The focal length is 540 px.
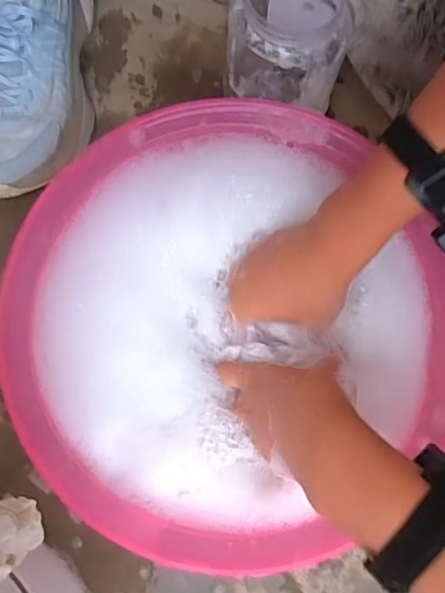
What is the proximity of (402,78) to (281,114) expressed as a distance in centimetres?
17.2

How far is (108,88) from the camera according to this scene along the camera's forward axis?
565 mm

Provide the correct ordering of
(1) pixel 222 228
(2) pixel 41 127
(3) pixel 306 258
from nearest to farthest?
(3) pixel 306 258
(1) pixel 222 228
(2) pixel 41 127

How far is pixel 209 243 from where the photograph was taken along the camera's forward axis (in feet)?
1.39

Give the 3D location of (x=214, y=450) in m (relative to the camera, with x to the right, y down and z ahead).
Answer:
(-0.006, 0.112, 0.393)

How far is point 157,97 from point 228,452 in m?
0.37

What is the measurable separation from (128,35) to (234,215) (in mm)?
291

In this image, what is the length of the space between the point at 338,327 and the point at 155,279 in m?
0.15

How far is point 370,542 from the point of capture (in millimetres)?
284

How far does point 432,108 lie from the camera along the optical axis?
32.3 cm

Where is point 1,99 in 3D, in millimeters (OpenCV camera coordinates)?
(-203, -181, 487)

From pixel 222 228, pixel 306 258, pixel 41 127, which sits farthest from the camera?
pixel 41 127

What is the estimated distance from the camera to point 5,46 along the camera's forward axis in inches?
18.88

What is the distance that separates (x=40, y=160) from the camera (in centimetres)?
49.8

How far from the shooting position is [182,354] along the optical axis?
0.41 meters

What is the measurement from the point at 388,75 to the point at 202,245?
26.9 centimetres

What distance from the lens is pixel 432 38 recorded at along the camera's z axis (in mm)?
467

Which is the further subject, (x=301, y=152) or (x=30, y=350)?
(x=301, y=152)

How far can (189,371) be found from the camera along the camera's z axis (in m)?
0.41

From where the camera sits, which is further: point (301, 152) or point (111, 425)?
point (301, 152)

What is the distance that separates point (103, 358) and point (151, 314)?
0.05m

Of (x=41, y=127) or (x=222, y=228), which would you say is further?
(x=41, y=127)

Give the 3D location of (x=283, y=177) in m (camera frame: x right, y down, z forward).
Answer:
(0.049, -0.096, 0.431)
